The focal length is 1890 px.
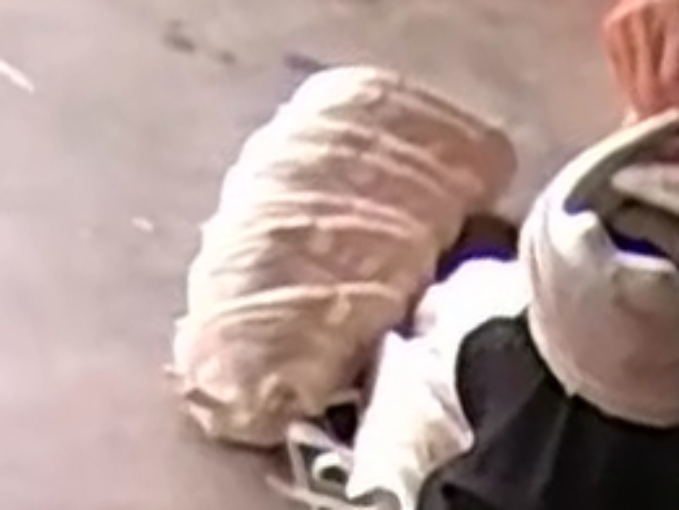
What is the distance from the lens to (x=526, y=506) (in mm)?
953

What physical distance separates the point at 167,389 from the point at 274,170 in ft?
0.619

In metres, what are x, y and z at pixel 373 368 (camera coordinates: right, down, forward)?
(0.025, 0.083, 1.398)

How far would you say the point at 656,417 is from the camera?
2.995 ft

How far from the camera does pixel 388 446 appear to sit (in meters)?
1.318

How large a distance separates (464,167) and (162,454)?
0.393m

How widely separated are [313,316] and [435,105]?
28.2 cm

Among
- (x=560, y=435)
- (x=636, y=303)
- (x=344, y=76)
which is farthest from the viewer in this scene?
(x=344, y=76)

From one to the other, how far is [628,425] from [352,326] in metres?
0.486

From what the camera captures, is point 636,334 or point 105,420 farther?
point 105,420

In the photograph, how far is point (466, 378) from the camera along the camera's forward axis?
1068 millimetres

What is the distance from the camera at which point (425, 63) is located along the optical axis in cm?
178.1

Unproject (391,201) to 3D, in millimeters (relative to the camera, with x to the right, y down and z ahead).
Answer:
(43, -44, 1555)

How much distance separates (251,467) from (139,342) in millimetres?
157

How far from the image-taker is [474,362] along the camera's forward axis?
1048mm

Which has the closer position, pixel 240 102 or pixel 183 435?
pixel 183 435

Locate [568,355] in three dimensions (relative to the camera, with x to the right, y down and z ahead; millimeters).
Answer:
(109, 48, 905)

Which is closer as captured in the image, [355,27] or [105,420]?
[105,420]

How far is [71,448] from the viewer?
1434mm

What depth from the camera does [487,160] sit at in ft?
5.448

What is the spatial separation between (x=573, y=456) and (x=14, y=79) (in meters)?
0.886

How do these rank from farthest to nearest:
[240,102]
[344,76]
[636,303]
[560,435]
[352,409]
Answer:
1. [240,102]
2. [344,76]
3. [352,409]
4. [560,435]
5. [636,303]

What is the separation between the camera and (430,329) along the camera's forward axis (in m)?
1.446
